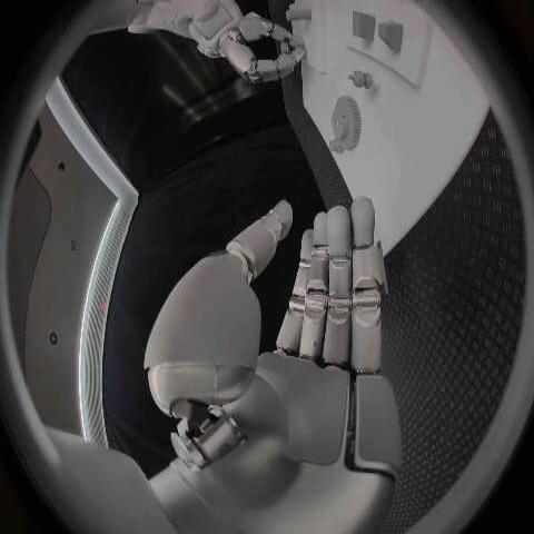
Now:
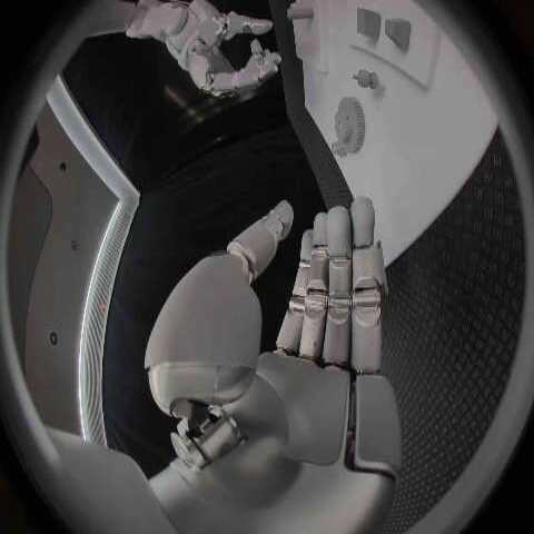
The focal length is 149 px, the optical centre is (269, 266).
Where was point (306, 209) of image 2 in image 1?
[304, 207]
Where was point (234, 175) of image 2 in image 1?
[232, 173]
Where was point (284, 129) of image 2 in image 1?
[282, 128]
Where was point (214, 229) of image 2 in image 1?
[213, 228]
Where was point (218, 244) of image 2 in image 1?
[217, 243]
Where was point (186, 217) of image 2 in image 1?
[185, 216]
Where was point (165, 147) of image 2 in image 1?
[163, 146]
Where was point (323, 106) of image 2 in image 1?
[320, 105]
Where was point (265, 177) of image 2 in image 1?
[263, 175]
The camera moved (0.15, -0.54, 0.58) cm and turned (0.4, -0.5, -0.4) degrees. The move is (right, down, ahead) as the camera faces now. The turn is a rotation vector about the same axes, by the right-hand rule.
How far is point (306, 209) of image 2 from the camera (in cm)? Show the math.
Same point in image 1: (304, 207)
Lens distortion: too large to triangulate
Depth ≈ 85.8 cm
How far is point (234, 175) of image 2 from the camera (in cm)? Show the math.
Same point in image 1: (232, 173)
Lens distortion: too large to triangulate
Depth ≈ 104.9 cm
